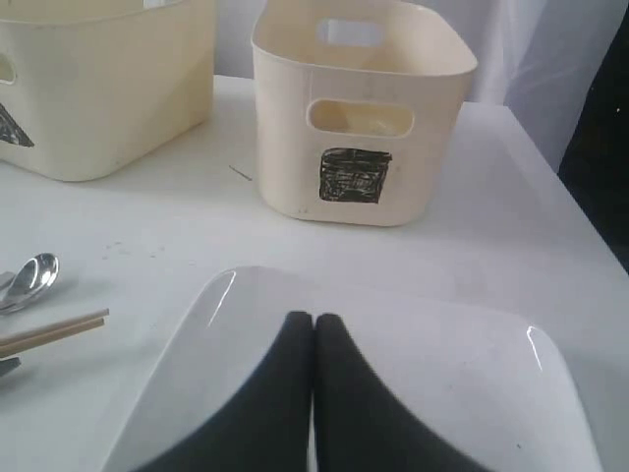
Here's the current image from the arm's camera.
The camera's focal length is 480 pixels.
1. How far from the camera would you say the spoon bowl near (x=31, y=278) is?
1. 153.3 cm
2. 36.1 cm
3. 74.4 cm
2.
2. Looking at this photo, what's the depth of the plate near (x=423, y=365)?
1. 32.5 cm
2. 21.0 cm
1.
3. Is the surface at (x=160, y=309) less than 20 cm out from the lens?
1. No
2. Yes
1.
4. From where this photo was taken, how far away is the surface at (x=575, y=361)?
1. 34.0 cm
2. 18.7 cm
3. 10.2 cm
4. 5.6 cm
1.
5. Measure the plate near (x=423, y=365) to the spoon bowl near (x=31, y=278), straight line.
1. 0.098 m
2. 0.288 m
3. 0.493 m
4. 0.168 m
2.
